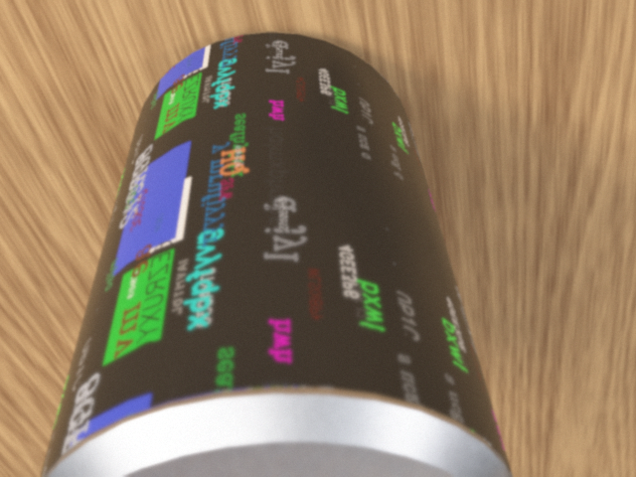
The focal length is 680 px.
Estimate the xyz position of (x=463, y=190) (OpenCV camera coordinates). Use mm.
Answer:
(42, -14, 198)

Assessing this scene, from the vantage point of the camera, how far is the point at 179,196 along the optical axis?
11.7cm

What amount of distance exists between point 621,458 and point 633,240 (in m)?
0.14

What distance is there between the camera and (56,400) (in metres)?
0.25

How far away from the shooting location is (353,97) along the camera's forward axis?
14.4 cm

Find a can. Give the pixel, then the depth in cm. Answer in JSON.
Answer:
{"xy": [274, 286], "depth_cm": 9.6}

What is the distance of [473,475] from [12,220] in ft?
0.51

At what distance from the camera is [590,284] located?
0.23 m

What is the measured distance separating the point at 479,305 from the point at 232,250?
0.485 ft

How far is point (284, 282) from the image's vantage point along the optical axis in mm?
97

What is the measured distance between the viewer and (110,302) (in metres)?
0.11

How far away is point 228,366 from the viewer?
0.282 ft

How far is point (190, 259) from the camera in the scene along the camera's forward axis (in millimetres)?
103

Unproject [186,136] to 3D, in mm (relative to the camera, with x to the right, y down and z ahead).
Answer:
(-25, -20, 132)
